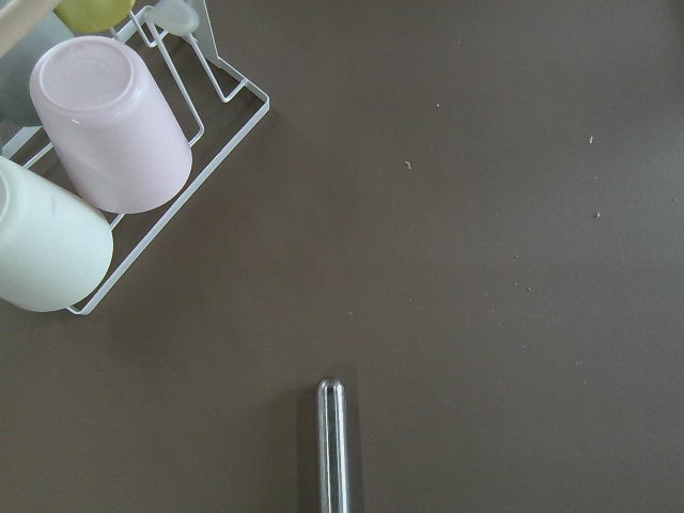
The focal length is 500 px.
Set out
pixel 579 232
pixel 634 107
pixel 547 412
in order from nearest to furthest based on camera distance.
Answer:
pixel 547 412, pixel 579 232, pixel 634 107

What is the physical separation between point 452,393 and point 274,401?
14.4cm

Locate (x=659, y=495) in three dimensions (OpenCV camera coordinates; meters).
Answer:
(0.265, 0.198, 0.413)

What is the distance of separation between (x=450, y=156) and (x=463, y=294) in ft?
0.40

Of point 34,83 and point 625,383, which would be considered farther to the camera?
point 625,383

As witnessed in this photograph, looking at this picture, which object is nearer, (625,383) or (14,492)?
(14,492)

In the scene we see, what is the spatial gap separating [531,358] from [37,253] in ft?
1.20

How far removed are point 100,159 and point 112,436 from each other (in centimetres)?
21.6

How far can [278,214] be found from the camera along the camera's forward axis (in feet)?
1.35

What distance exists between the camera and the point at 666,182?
0.46 metres

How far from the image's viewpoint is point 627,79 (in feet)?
1.56

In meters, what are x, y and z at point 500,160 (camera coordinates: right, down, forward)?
(0.141, -0.088, 0.444)

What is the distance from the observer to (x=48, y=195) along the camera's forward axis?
0.25 meters

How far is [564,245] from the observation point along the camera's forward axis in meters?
0.44

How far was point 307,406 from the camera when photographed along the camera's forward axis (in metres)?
0.39

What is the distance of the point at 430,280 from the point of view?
0.42 metres

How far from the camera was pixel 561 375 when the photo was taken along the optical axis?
41.9 cm

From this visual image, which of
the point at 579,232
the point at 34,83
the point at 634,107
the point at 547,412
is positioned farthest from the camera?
the point at 634,107

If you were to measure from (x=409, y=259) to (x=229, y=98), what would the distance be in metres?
0.20

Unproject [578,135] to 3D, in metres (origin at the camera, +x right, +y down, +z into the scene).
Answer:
(0.218, -0.115, 0.458)

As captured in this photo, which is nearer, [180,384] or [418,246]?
[180,384]

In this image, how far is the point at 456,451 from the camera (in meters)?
0.40

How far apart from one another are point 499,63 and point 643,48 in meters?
0.15
